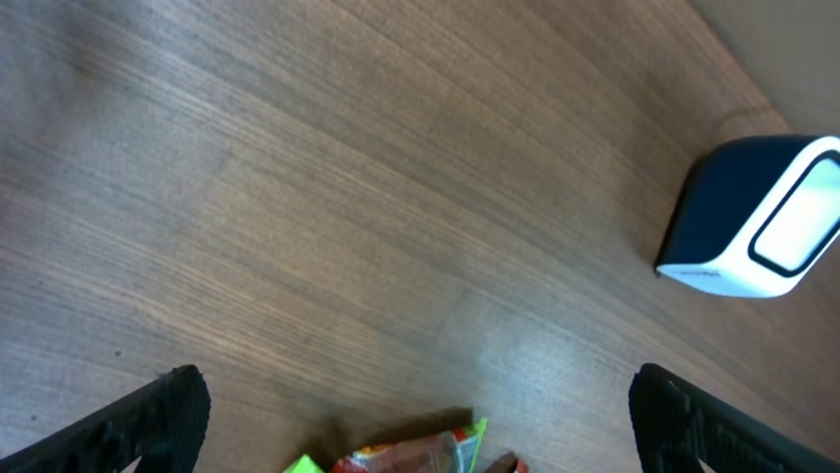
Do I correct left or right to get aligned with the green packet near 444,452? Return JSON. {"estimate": "right"}
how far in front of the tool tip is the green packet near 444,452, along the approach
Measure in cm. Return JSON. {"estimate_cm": 11.2}
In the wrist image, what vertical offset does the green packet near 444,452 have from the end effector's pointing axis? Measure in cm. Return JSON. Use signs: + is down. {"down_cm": 17.0}
